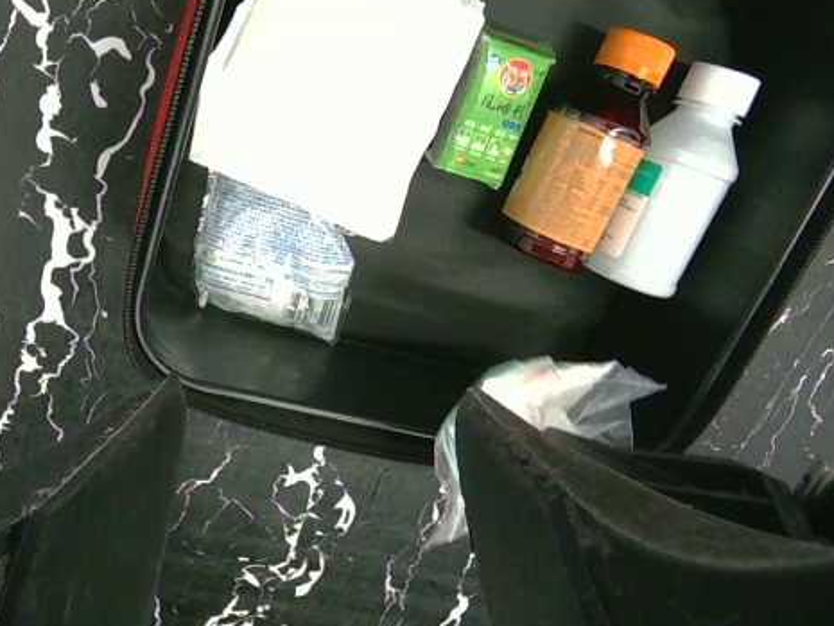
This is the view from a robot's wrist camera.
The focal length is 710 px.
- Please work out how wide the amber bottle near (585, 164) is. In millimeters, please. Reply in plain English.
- From the image, the width of the amber bottle near (585, 164) is estimated at 42 millimeters.
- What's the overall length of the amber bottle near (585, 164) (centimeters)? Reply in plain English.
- The estimate for the length of the amber bottle near (585, 164) is 9.8 centimeters.
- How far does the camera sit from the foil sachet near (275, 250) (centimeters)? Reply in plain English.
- The foil sachet near (275, 250) is at a depth of 30.8 centimeters.
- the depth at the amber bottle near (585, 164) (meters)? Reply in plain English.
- From the lens, the amber bottle near (585, 164) is about 0.288 meters away.
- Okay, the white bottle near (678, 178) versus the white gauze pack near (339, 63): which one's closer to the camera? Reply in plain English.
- From the camera's viewpoint, the closer of the white bottle near (678, 178) and the white gauze pack near (339, 63) is the white gauze pack.
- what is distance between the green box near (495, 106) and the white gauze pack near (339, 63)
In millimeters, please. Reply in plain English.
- A straight line from the green box near (495, 106) to the white gauze pack near (339, 63) would be 75 millimeters long.
